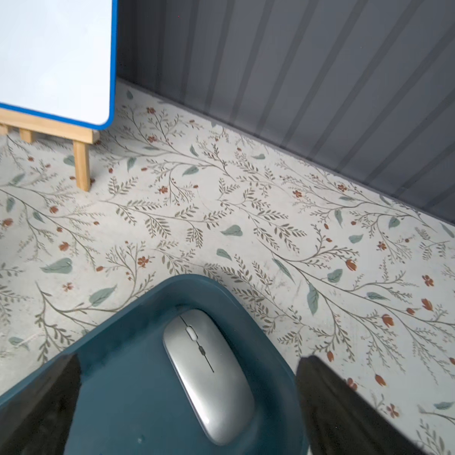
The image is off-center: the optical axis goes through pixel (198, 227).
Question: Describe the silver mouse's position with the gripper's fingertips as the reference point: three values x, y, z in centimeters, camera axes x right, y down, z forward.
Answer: (1.6, 8.1, 14.2)

